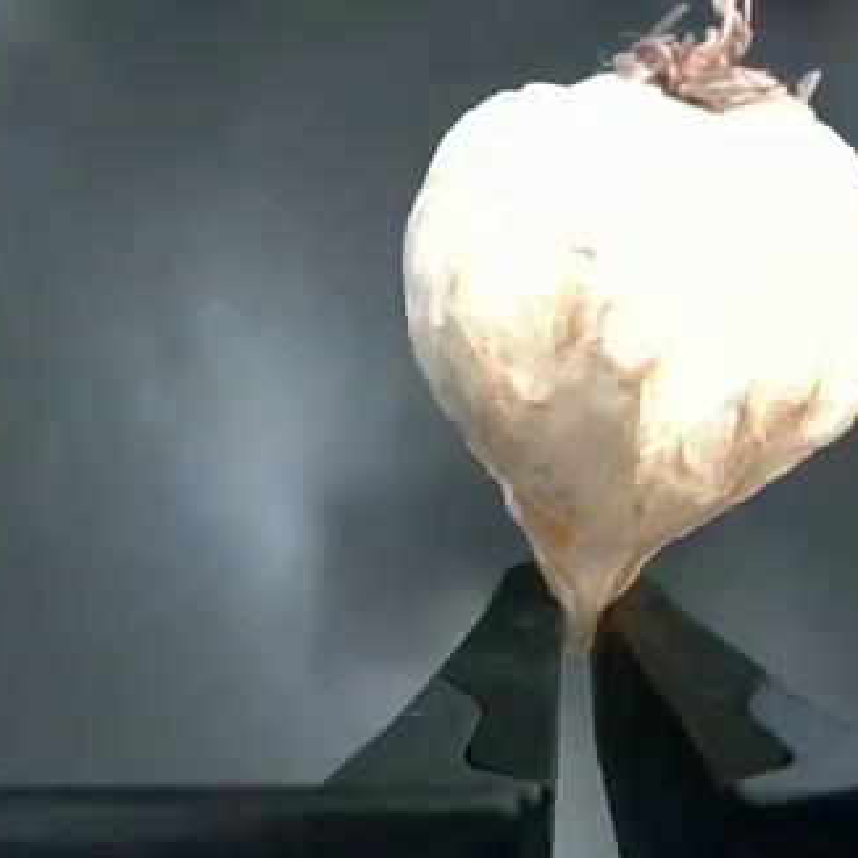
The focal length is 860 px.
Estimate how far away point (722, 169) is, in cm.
8.7
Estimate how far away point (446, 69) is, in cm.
22.9
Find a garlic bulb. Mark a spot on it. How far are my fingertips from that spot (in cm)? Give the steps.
Where the fingertips would meet: at (590, 612), depth ≈ 10.9 cm
Garlic bulb: at (654, 303), depth ≈ 8.4 cm
Ahead = object depth - fingertip depth = 8.4 - 10.9 = -2.5 cm
Right of the fingertips ≈ 0.4 cm
Down from the fingertips ≈ -3.4 cm
Total distance = sqrt(ahead^2 + right^2 + down^2) = sqrt((-2.5)^2 + 0.4^2 + (-3.4)^2) = 4.2 cm
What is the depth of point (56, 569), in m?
0.226
